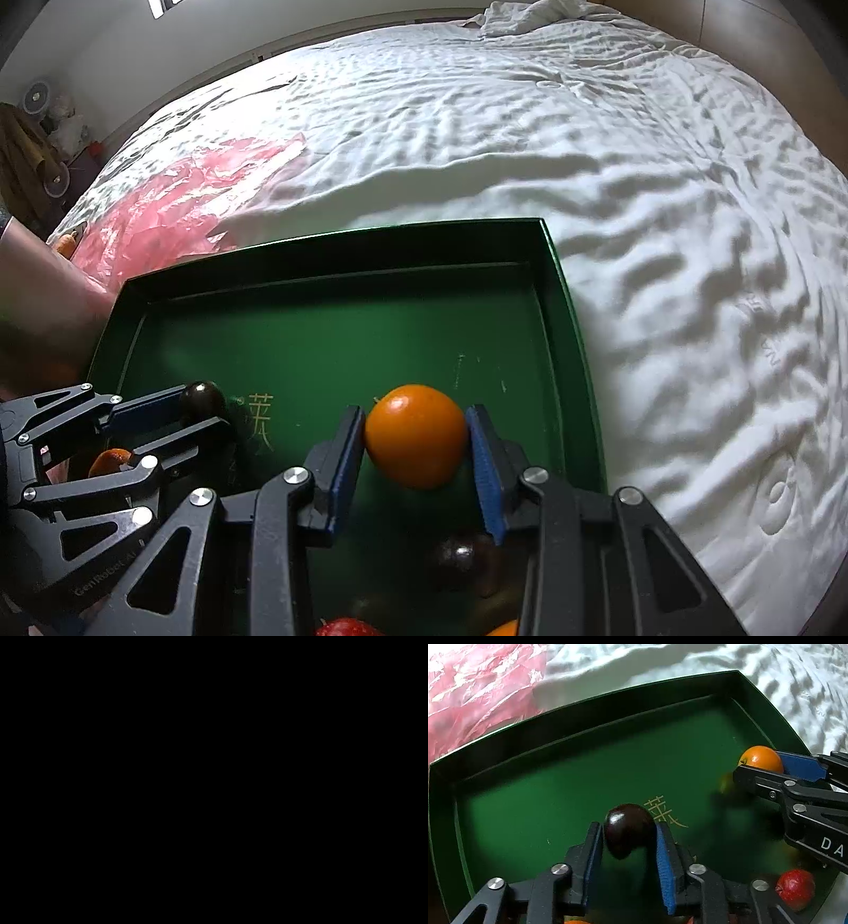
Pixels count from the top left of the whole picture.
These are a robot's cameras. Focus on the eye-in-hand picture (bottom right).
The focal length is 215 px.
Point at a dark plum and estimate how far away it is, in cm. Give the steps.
Location: (629, 833)
Edge pixels: (605, 839), (652, 817)
Size in the image = sqrt((652 - 605)^2 + (839 - 817)^2) = 52 px
True size ≈ 2.9 cm
Depth = focal length * true size / size in the image = 215 * 2.9 / 52 = 12.0 cm
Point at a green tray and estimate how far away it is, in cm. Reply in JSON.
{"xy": [590, 703], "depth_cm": 14.9}
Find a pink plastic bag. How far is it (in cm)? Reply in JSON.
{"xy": [450, 705], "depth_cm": 14.6}
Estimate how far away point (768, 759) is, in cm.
13.1
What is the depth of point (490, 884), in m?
0.06
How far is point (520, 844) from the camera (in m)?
0.12
